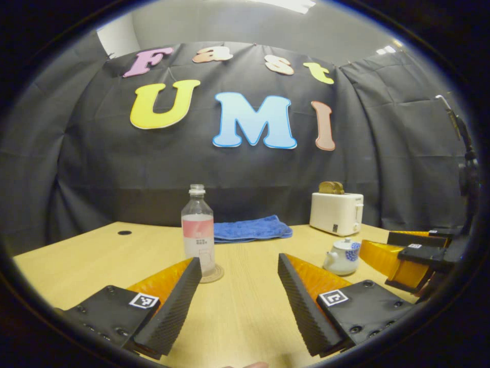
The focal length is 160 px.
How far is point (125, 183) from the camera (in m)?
0.632
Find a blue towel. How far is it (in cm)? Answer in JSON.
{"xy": [240, 231], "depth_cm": 56.4}
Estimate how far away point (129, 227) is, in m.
0.608
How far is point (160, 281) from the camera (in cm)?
8.9
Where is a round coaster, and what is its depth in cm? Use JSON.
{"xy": [215, 276], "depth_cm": 29.5}
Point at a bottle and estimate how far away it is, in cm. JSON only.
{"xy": [196, 211], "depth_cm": 30.2}
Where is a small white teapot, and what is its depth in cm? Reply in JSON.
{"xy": [342, 259], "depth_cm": 23.7}
